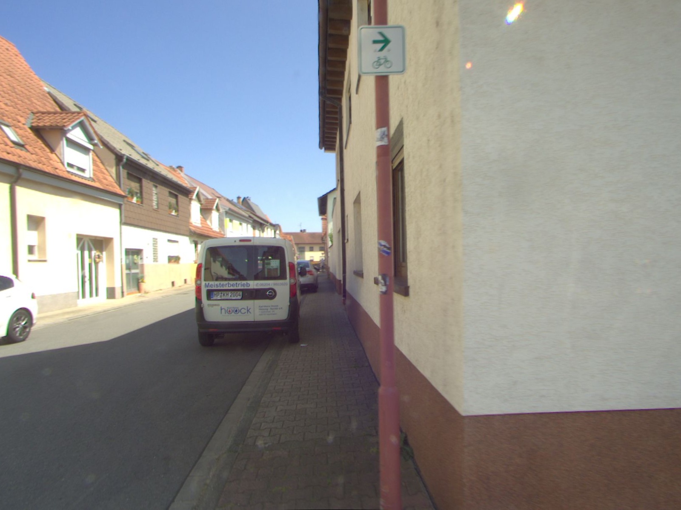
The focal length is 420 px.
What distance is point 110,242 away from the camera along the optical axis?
1726cm

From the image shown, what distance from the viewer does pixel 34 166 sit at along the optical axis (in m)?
12.2

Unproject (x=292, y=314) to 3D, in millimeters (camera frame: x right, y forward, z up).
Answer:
(-812, 7032, -972)

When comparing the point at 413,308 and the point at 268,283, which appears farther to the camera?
the point at 268,283

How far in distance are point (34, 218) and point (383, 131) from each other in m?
14.5

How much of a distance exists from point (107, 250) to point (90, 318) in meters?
6.39

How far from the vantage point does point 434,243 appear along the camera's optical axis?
2620 millimetres

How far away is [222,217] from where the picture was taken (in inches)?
1469

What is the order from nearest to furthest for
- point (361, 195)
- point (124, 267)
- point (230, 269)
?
point (361, 195) → point (230, 269) → point (124, 267)

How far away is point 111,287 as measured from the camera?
17252 millimetres

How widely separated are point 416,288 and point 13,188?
13143 millimetres

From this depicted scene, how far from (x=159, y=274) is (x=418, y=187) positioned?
21.7 m

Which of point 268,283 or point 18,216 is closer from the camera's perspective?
point 268,283

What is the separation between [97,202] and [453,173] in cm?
1699

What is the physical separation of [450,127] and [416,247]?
100 centimetres

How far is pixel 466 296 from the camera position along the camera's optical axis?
205cm

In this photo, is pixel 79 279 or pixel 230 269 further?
pixel 79 279

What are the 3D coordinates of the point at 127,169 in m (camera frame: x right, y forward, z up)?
(-9.49, 18.59, 3.67)

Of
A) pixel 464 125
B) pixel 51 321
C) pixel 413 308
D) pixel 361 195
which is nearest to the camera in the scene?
pixel 464 125

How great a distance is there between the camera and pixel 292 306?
6.95 metres

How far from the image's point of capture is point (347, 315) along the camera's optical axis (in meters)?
10.5

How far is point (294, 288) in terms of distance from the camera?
7103 millimetres

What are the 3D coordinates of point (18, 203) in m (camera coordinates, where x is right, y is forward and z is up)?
(-9.10, 11.70, 1.39)
